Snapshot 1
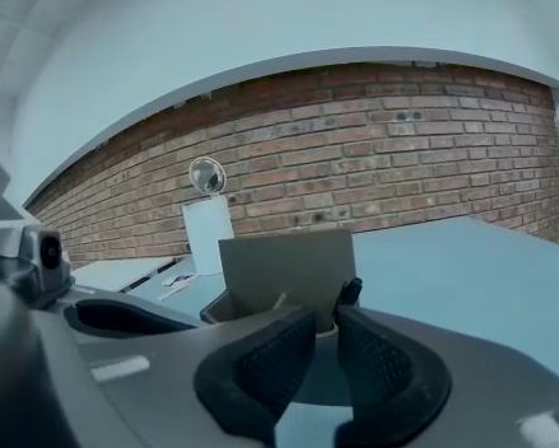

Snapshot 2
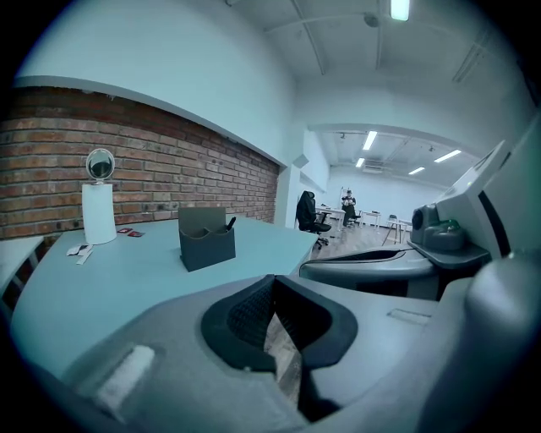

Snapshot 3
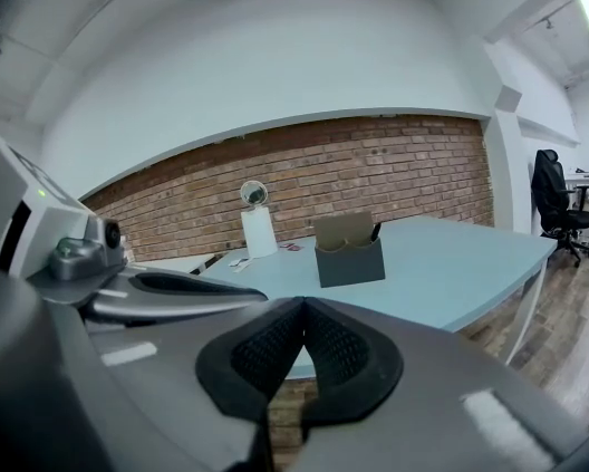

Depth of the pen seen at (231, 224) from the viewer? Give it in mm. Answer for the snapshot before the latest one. 384 mm
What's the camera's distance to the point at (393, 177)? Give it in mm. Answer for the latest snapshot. 877 mm
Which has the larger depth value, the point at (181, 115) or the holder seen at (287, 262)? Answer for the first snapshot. The point at (181, 115)
